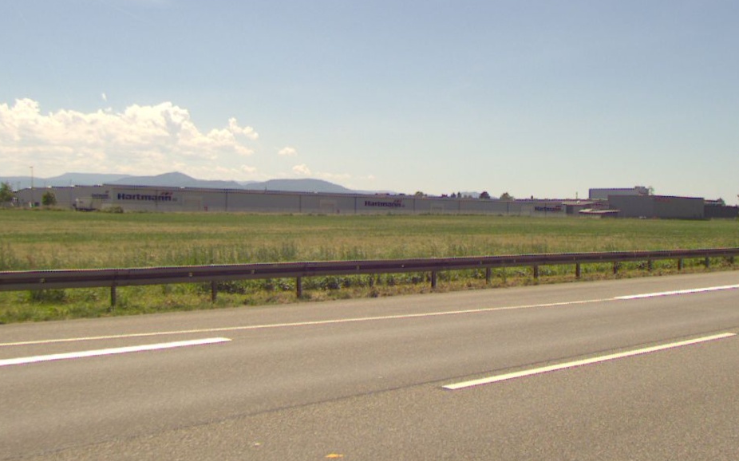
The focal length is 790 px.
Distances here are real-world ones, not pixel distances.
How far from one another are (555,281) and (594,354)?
11375mm

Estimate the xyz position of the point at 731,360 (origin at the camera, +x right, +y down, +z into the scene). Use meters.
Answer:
(3.87, 1.35, 8.57)

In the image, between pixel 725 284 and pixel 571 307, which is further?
pixel 725 284

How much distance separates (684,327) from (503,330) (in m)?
2.63

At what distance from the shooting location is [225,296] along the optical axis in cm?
1458

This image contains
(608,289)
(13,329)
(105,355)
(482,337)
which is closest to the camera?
(105,355)

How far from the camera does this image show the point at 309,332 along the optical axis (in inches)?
414

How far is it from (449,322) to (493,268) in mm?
11413

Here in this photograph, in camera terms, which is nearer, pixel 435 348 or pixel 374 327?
pixel 435 348

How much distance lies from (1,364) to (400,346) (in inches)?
170

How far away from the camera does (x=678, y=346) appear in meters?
9.59

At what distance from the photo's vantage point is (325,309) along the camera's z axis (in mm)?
13239

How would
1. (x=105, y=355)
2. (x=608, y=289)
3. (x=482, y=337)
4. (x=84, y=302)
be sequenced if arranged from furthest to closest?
(x=608, y=289) → (x=84, y=302) → (x=482, y=337) → (x=105, y=355)

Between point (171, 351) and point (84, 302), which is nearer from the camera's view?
point (171, 351)

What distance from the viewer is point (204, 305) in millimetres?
14024

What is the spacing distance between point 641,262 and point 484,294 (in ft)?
45.8

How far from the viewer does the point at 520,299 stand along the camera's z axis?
15.1 metres

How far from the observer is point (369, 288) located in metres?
16.5

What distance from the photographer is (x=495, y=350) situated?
9.17m

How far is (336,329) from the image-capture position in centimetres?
1095

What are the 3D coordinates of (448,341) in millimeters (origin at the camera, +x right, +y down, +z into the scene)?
(953, 1309, 9683)

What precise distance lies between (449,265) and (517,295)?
3093 millimetres

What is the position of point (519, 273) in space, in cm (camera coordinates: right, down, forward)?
(405, 112, 2147)
